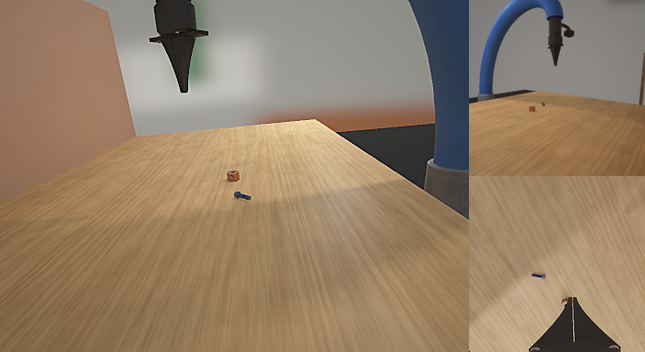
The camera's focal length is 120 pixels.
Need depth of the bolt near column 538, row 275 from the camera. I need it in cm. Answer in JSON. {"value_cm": 32.8}
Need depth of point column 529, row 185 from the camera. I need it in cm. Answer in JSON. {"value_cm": 30.0}
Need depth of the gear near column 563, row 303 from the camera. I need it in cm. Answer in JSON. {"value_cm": 32.9}
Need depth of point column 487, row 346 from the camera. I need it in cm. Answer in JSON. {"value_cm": 38.7}
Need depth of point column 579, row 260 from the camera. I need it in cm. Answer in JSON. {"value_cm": 32.4}
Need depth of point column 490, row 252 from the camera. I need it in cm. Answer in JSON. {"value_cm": 33.5}
